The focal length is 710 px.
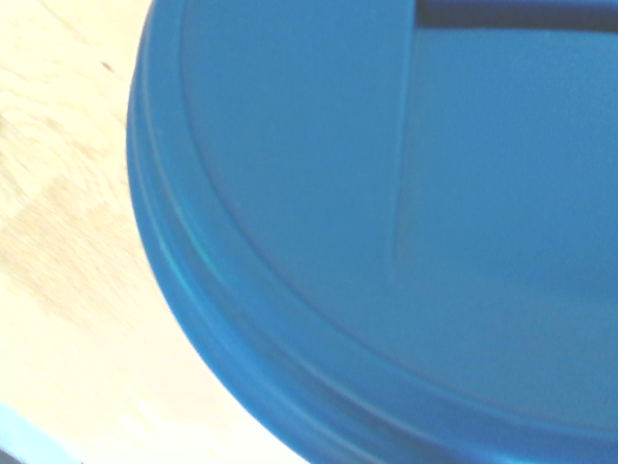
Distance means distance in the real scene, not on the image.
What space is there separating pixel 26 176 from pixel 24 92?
3.7 centimetres

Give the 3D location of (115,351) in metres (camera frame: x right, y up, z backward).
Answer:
(-0.094, -0.058, -0.349)

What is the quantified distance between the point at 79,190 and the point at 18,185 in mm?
25

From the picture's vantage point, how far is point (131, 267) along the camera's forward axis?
0.338 metres

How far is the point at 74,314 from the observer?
0.339 meters

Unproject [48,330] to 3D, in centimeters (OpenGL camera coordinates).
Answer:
(-12.2, -4.6, -33.9)

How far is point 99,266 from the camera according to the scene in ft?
1.097

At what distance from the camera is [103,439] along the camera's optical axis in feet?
1.190

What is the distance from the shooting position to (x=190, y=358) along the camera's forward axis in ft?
1.174

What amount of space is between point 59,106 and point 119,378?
135 millimetres

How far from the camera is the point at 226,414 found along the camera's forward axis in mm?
372

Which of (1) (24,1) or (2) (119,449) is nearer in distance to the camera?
(1) (24,1)

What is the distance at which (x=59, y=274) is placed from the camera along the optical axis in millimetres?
332

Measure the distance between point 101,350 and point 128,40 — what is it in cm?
14.7

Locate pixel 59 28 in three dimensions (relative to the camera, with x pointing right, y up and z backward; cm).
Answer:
(-10.4, 8.5, -29.9)

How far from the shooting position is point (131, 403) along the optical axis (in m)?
0.360

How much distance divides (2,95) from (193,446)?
19.6 centimetres

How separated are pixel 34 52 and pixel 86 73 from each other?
0.85 inches

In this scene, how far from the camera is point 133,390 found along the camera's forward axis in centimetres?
35.8
